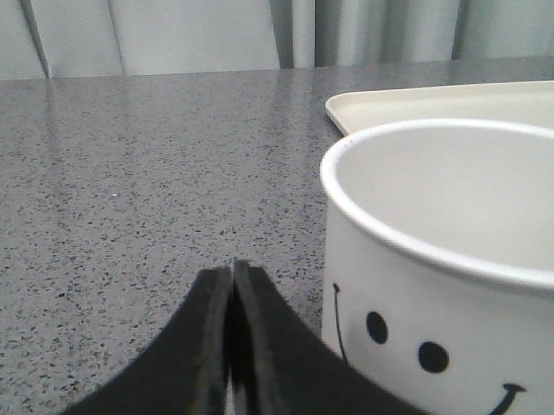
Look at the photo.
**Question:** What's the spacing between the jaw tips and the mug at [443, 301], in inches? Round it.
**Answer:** About 2 in from the mug at [443, 301].

